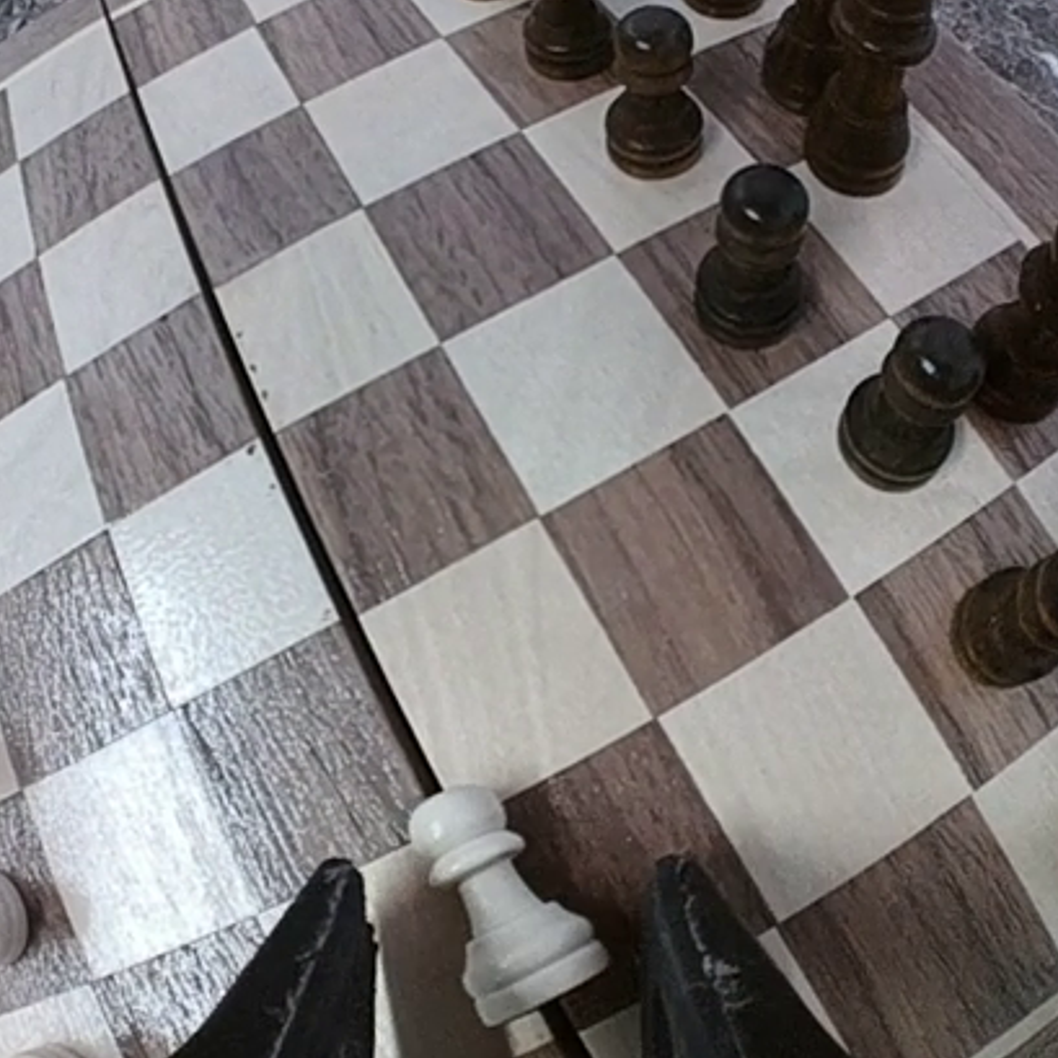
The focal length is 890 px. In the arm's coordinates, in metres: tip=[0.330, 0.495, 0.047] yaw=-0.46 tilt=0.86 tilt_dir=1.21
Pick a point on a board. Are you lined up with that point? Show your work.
Board: at (554, 384)
Spot straight below the gripper: (507, 899)
Offset right in the picture ≈ 0.006 m
Offset up in the picture ≈ 0.069 m
Picture right, in the arm's axes = (cos(yaw), sin(yaw)) = (cos(-0.46), sin(-0.46)) = (0.896, -0.444)
Picture up, in the arm's axes = (-sin(yaw), cos(yaw)) = (0.444, 0.896)
Move = offset right · picture right + offset up · picture up = 0.006 · (0.896, -0.444) + 0.069 · (0.444, 0.896) = (0.036, 0.059) m
New position = tip + move = (0.330, 0.495) + (0.036, 0.059) = (0.366, 0.554) m
Length of the move = √(0.036² + 0.059²) = 0.069 m
Lined up (within 0.02 m)? 0.069 ≥ 0.02, so no
